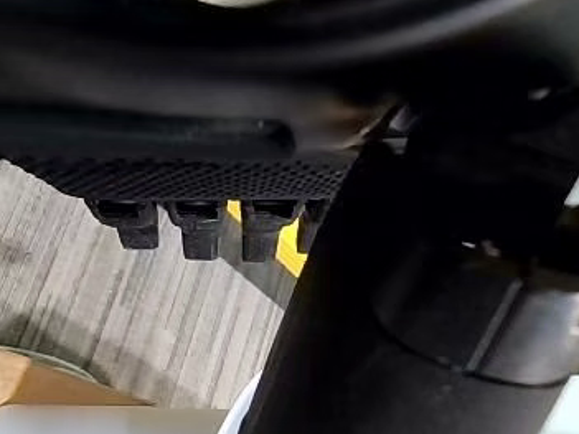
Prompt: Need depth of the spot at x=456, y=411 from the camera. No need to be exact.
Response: About 6 cm from the camera.

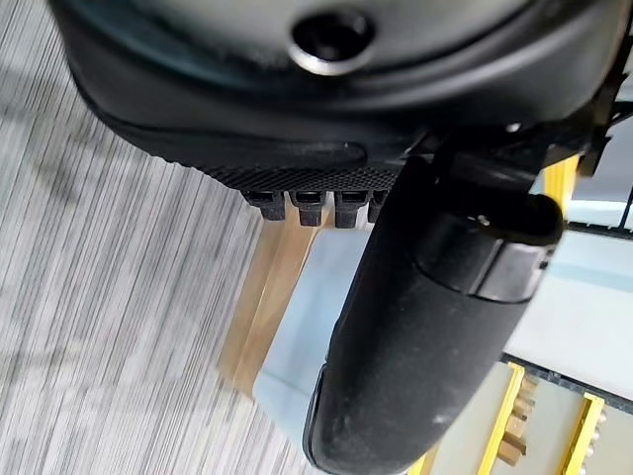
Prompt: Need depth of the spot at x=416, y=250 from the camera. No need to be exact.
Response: About 6 cm from the camera.

